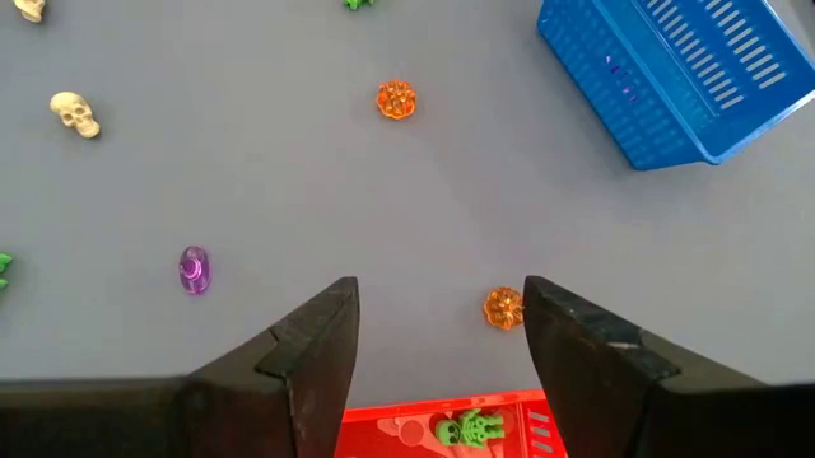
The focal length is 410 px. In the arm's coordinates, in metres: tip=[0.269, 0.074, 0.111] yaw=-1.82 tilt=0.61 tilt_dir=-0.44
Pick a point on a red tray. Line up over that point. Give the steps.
Red tray: at (448, 430)
Going straight down, the gripper lands at: (396, 314)
Offset right in the image ~ 0.026 m
Offset up in the image ~ -0.058 m
Image right, in the arm's axes = (cos(yaw), sin(yaw)) = (cos(-1.82), sin(-1.82)) = (-0.247, -0.969)
Image up, in the arm's axes = (-sin(yaw), cos(yaw)) = (0.969, -0.247)
Move = offset right * image right + offset up * image up = 0.026 * (-0.247, -0.969) + (-0.058) * (0.969, -0.247) = (-0.063, -0.011) m
Goal = tip + move = (0.269, 0.074) + (-0.063, -0.011) = (0.206, 0.063) m
Length of the move = sqrt((-0.063)**2 + (-0.011)**2) = 0.064 m
Lined up already (within 0.02 m)? 0.064 >= 0.02, so no
